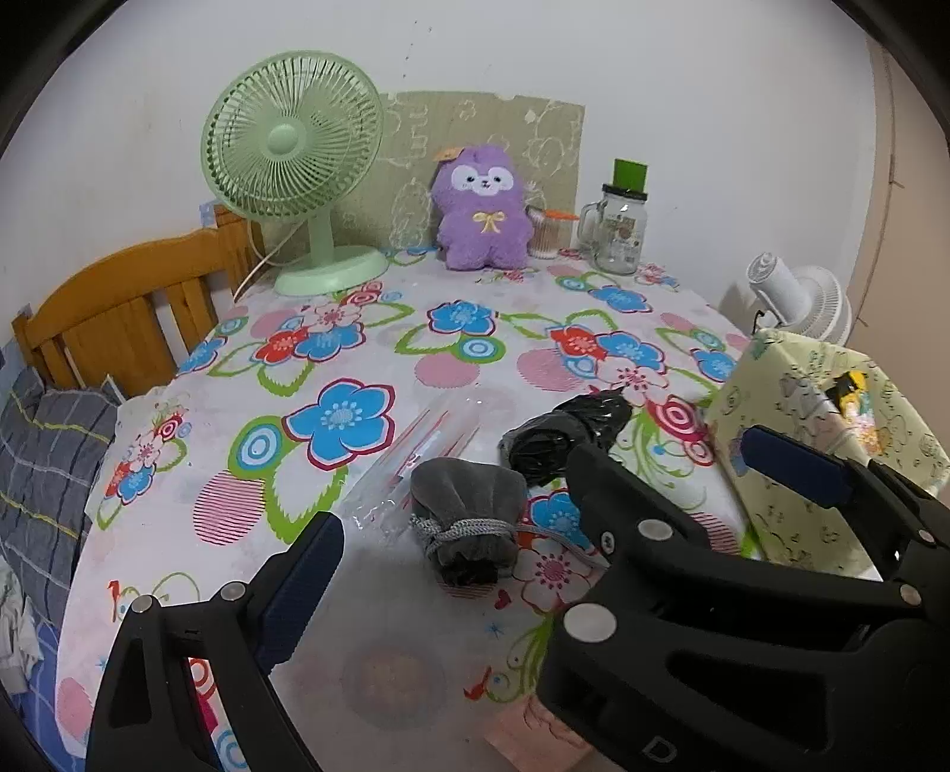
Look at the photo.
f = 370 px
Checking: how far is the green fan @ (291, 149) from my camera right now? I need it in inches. About 10.6 inches from the camera.
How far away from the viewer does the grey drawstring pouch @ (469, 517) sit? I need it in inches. Maybe 6.1 inches.
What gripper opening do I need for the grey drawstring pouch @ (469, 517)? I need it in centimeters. Close to 4.8 centimeters.
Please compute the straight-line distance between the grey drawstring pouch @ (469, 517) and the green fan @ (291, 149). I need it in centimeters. Around 39.2 centimeters.
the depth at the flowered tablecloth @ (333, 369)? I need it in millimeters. Roughly 301 millimeters from the viewpoint.
